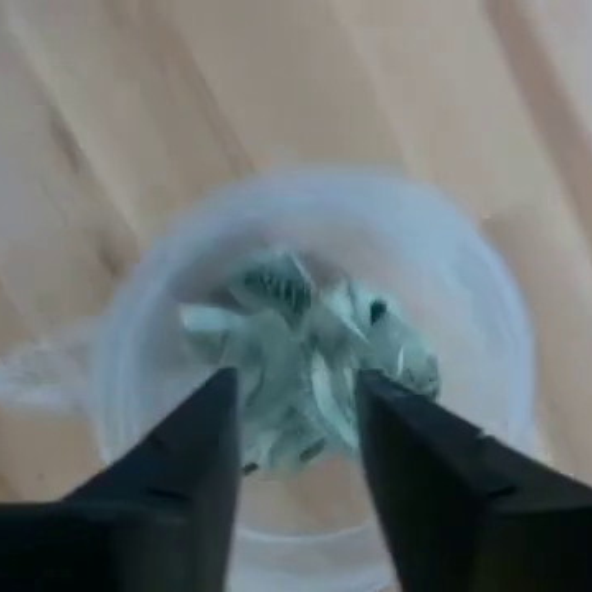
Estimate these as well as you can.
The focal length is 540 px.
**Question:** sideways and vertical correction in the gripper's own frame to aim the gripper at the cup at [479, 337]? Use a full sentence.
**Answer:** To center the cup at [479, 337] on the tool axis, the gripper moves 70 mm right and 22 mm down.

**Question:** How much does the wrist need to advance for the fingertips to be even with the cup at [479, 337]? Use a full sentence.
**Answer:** The approach depth from the fingertips to the cup at [479, 337] is about 72 mm.

